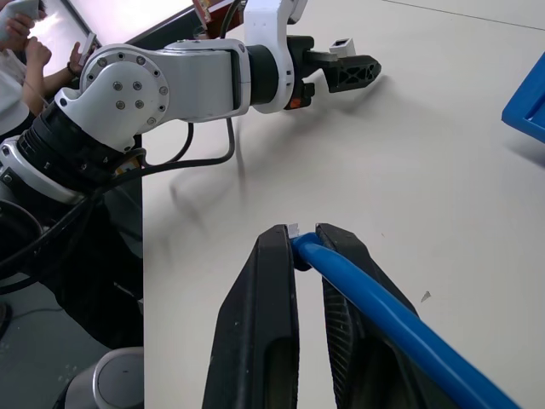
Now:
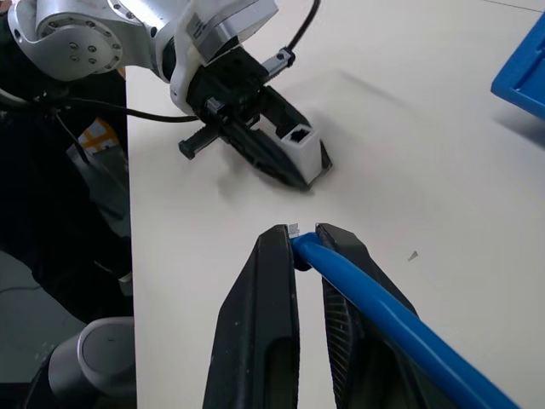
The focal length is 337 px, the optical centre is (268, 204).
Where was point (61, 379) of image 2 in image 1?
out of view
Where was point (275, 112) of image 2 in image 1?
moved
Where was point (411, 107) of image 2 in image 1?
[421, 135]
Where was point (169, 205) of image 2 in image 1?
[179, 239]
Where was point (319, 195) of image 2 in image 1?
hidden
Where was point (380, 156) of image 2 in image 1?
[389, 187]
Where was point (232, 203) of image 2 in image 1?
[241, 237]
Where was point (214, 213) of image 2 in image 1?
[223, 247]
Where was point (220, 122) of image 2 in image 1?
moved
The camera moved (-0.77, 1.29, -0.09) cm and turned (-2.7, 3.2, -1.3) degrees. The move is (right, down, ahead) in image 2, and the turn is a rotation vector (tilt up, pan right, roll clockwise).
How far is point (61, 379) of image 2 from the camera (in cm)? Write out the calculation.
In image 1: out of view, so can't triangulate
Estimated depth ≈ 31.1 cm
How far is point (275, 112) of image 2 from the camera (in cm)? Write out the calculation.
In image 1: it moved, so can't triangulate
Estimated depth ≈ 24.5 cm
